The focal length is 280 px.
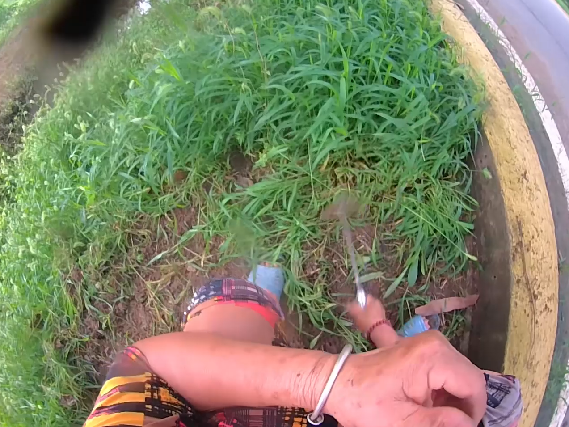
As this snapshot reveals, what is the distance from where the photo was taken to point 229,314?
0.279m

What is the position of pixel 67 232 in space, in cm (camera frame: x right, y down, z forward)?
(-95.7, 9.7, 94.9)

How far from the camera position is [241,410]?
0.695 feet

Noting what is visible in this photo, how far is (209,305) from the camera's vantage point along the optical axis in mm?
286

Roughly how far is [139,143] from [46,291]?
787 mm

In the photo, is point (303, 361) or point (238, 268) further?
point (238, 268)

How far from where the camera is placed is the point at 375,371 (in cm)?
14.1

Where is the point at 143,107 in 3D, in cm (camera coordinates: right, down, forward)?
(-40.5, -31.1, 68.8)

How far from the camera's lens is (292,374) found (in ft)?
0.558

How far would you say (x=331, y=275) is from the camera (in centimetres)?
71.6

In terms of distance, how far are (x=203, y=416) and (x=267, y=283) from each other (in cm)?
48.8

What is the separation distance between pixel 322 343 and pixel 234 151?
651mm

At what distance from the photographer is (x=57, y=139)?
1.236 meters

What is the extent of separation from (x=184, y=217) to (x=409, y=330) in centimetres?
74.5

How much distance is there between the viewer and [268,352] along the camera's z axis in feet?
0.654

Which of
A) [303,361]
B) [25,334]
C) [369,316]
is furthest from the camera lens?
[25,334]

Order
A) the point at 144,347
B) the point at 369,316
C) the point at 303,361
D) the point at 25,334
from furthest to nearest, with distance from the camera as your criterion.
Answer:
the point at 25,334 → the point at 369,316 → the point at 144,347 → the point at 303,361

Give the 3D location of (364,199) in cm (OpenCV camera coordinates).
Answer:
(21.4, -3.7, 71.6)

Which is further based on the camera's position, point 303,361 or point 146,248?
point 146,248

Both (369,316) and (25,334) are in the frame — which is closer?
(369,316)

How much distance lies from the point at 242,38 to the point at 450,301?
0.904 m

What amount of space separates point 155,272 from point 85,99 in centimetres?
134.1

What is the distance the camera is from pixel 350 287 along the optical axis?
71.0 centimetres
